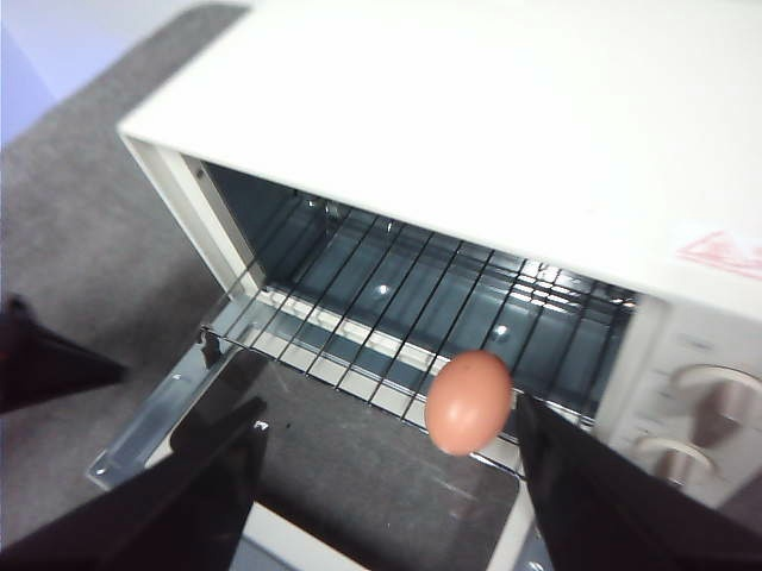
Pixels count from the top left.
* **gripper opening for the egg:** 4.0 centimeters.
